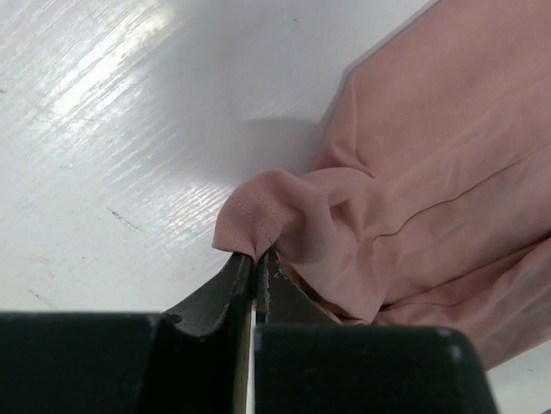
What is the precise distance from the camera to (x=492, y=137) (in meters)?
0.179

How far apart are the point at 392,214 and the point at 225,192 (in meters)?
0.086

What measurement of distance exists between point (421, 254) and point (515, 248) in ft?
0.206

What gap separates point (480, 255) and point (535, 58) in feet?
0.361

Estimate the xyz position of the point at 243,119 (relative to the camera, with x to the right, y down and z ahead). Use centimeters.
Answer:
(-1.4, -3.9, 16.2)

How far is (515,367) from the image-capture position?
0.293m

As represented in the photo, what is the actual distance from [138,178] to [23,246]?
0.066 m

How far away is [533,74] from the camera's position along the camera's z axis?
0.168 meters

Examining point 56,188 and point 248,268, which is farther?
point 56,188

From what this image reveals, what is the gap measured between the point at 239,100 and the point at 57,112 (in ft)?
0.244

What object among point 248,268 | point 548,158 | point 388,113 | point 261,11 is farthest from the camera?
point 548,158

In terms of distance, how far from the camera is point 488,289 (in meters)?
0.222

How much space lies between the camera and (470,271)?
22.4cm

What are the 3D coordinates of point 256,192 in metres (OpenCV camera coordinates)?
(-0.007, -0.005, 0.141)

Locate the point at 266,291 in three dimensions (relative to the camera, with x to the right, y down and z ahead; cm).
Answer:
(-0.2, 2.2, 9.5)

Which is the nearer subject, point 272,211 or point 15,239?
point 272,211

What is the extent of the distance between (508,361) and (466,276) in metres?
0.122

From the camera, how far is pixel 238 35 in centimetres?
14.5

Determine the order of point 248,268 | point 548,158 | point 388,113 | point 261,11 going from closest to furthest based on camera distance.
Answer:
point 248,268 < point 261,11 < point 388,113 < point 548,158

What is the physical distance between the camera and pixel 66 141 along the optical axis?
6.03 inches

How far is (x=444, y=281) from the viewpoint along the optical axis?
0.733 ft

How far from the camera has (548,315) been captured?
0.808ft

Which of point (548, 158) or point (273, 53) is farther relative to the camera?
point (548, 158)
